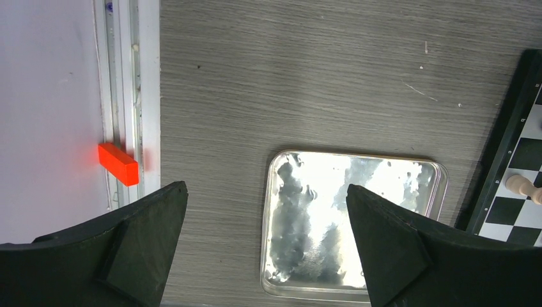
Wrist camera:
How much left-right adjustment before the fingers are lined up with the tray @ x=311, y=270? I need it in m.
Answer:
Just about 0.052 metres right.
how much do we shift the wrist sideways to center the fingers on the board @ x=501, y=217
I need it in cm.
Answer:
24.7 centimetres right to line up with the board @ x=501, y=217.
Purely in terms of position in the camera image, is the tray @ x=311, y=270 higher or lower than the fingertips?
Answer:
In the camera image, the tray @ x=311, y=270 appears lower than the fingertips.
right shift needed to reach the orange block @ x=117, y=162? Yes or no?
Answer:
no
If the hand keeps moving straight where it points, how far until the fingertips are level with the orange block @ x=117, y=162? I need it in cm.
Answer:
Still 10.2 centimetres.
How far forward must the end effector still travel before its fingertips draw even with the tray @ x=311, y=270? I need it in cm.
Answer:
2.4 centimetres along the approach axis.
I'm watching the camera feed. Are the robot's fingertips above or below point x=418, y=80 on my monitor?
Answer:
In the picture, the robot's fingertips are below point x=418, y=80.
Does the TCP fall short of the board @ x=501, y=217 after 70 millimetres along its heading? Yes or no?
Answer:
no
